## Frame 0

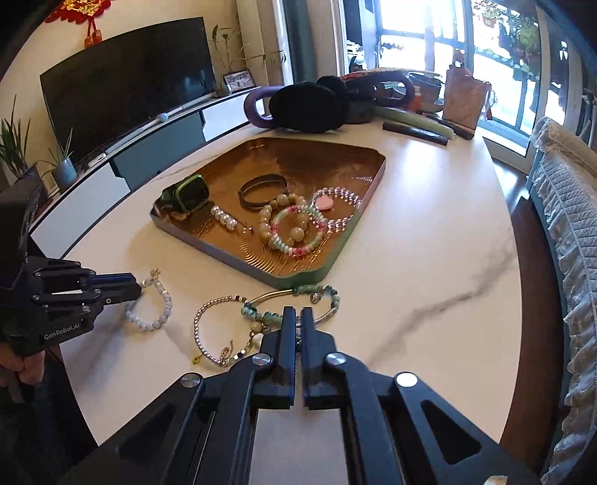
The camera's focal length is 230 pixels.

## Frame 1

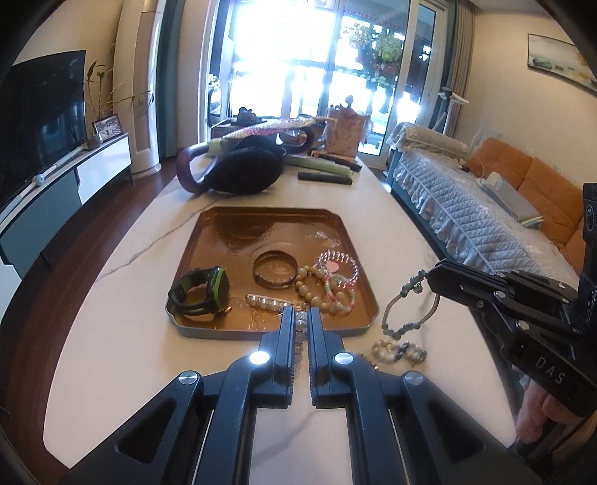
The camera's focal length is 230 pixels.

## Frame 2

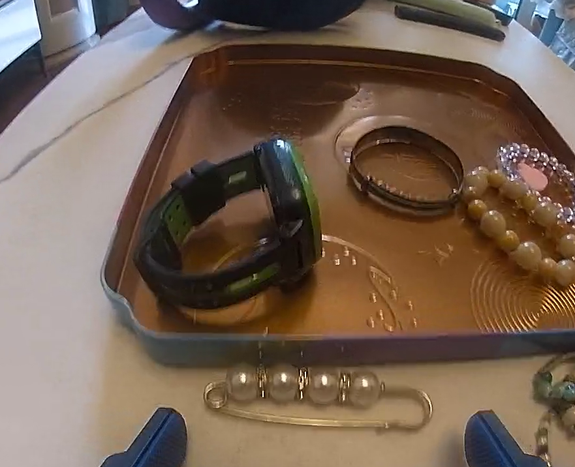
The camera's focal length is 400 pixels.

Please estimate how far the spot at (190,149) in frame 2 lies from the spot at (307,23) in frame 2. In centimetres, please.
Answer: 22.2
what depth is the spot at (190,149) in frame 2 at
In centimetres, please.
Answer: 21.7
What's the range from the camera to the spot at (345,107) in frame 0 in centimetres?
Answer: 36.2
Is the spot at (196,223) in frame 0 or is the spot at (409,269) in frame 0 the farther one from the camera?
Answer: spot at (196,223) in frame 0
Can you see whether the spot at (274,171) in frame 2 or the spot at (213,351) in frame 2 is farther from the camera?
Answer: spot at (274,171) in frame 2
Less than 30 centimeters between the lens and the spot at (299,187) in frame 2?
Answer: yes
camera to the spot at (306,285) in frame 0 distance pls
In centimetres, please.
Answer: 17.7
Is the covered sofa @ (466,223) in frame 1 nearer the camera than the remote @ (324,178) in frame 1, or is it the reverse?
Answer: remote
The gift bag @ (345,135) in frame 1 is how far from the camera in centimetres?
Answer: 78.6
